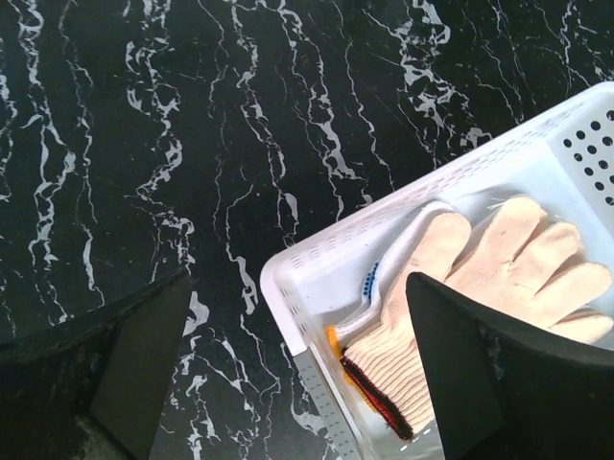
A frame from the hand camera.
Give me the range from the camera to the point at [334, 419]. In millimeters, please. 237 mm
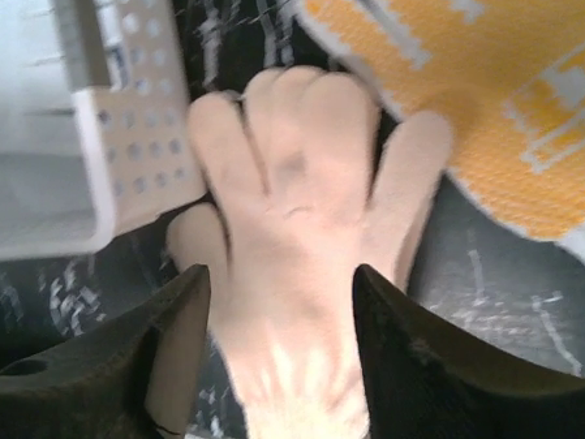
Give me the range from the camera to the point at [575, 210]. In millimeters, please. 197 mm
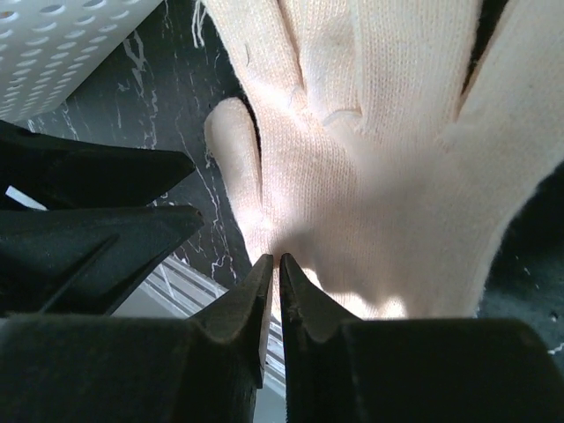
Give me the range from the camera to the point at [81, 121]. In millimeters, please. 303 mm
